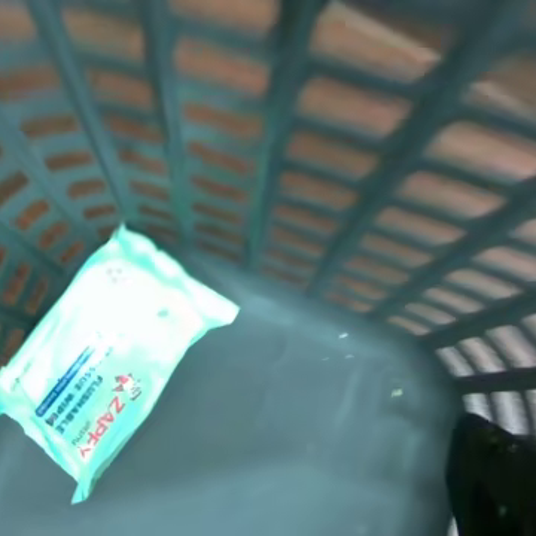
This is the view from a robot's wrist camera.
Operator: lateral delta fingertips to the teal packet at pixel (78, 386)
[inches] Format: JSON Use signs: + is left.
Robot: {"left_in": 2.4}
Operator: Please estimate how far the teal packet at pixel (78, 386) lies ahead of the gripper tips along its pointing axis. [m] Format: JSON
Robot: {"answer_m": 0.118}
